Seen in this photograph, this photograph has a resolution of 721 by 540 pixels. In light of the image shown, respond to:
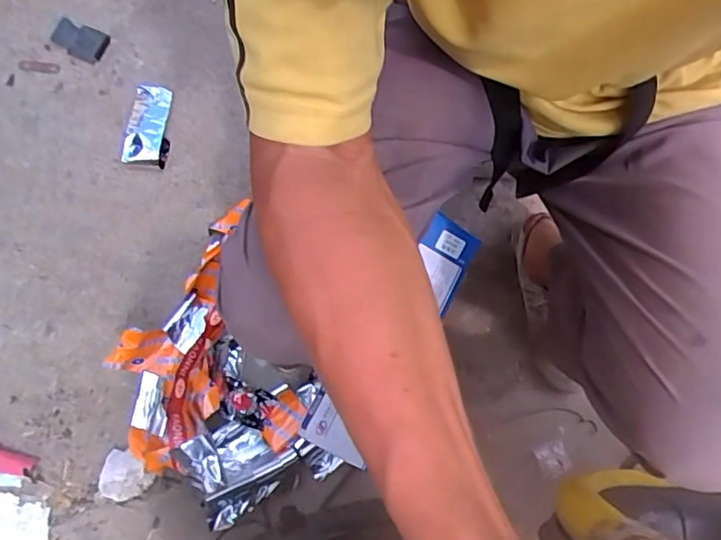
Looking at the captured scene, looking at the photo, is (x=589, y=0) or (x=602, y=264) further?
(x=602, y=264)

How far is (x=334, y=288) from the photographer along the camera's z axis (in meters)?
0.271

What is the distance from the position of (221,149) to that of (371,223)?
0.659 m

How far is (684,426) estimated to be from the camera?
0.418 meters

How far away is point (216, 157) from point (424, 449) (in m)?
0.744

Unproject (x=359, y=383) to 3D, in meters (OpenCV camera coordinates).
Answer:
(0.000, 0.053, 0.258)

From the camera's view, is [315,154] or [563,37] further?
[563,37]

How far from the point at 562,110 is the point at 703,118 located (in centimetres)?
13.5

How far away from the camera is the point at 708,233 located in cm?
46.5

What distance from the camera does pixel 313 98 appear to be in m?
0.292

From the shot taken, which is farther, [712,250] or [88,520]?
[88,520]

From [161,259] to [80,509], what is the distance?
37.1 cm

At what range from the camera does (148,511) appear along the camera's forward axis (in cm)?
78.1

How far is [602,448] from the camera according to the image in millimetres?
815

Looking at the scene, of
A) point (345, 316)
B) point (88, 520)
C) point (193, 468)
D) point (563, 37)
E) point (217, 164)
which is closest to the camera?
point (345, 316)

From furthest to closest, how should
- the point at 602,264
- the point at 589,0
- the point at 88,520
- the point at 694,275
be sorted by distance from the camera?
the point at 88,520 > the point at 602,264 > the point at 694,275 > the point at 589,0

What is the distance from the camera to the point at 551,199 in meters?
0.614

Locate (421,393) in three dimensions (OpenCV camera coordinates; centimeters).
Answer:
(2.8, 5.7, 25.7)

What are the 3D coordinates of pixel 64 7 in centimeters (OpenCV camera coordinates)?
(-49.6, -43.9, 92.8)

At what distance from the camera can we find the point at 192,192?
0.878 metres

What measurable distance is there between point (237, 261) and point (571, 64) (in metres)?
0.275

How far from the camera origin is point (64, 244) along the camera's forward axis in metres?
0.850

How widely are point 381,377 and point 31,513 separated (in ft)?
2.443
